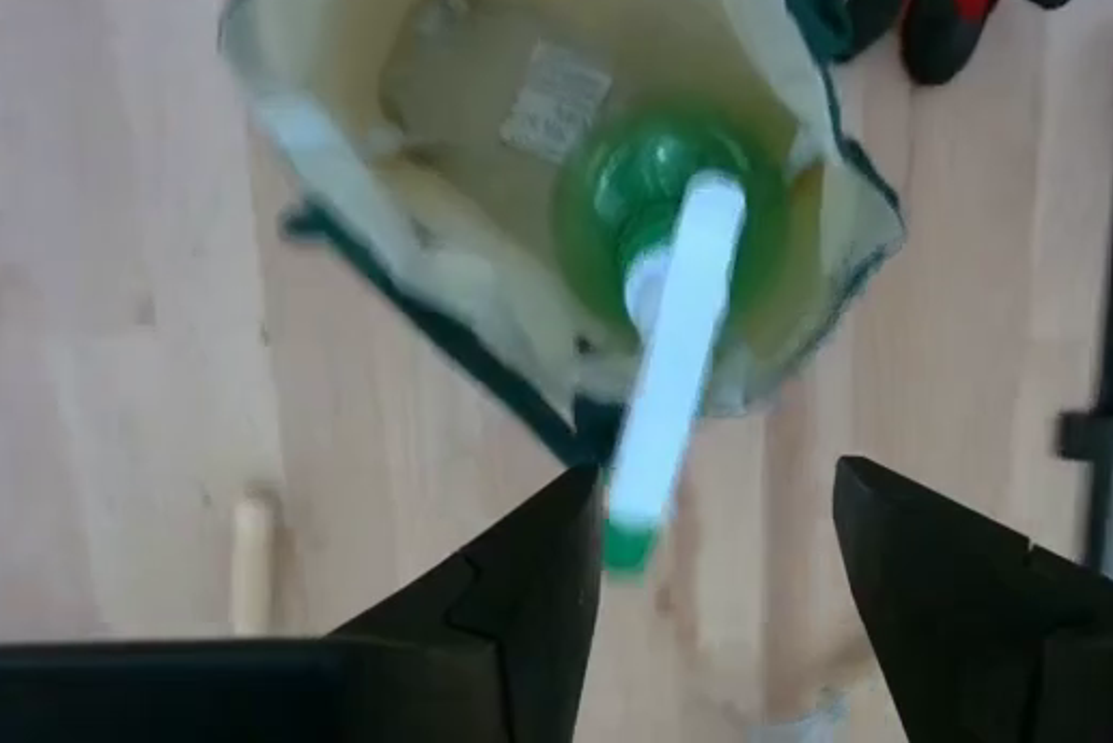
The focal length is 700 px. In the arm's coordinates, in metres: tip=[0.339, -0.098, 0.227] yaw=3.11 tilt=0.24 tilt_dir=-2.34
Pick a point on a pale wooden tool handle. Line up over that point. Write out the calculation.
Pale wooden tool handle: pixel (252, 513)
Where the gripper would land: (657, 404)
Error right in the image ≈ -0.165 m
Error up in the image ≈ -0.089 m
Image right, in the arm's axes = (cos(yaw), sin(yaw)) = (cos(3.11), sin(3.11)) = (-1.000, 0.032)
Image up, in the arm's axes = (-sin(yaw), cos(yaw)) = (-0.032, -1.000)
Move = error right · image right + error up · image up = -0.165 · (-1.000, 0.032) + (-0.089) · (-0.032, -1.000) = (0.168, 0.084) m
Target = tip + move = (0.339, -0.098) + (0.168, 0.084) = (0.507, -0.014) m
Distance to move = √(0.168² + 0.084²) = 0.188 m
Lined up before the move (within 0.02 m)? 0.188 ≥ 0.02, so no
